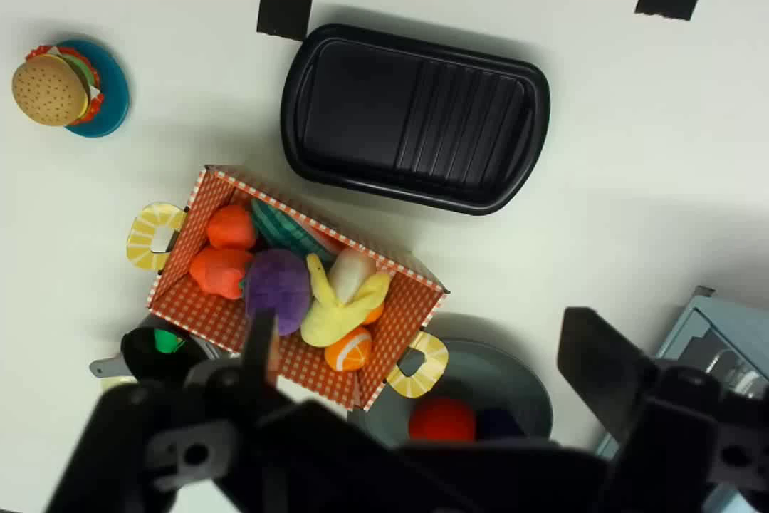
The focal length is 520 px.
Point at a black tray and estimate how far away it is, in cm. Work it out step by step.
Pixel: (356, 107)
Edge pixels: (282, 93), (542, 148)
Size in the image = √((542 − 282)² + (148 − 93)²) = 266 px
Physical size ≈ 26.5 cm
Depth = focal length × physical size / size in the image = 520 × 26.5 / 266 = 51.8 cm
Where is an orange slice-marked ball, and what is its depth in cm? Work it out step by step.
Pixel: (349, 349)
Edge pixels: (329, 366), (372, 340)
Size in the image = √((372 − 329)² + (366 − 340)²) = 50 px
Physical size ≈ 5.5 cm
Depth = focal length × physical size / size in the image = 520 × 5.5 / 50 = 57.2 cm
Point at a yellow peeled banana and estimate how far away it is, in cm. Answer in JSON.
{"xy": [327, 322], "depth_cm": 53.3}
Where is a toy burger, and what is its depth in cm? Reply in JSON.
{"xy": [50, 91], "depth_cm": 50.5}
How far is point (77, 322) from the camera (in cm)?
70.4
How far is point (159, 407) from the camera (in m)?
0.105
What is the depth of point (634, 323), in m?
0.609
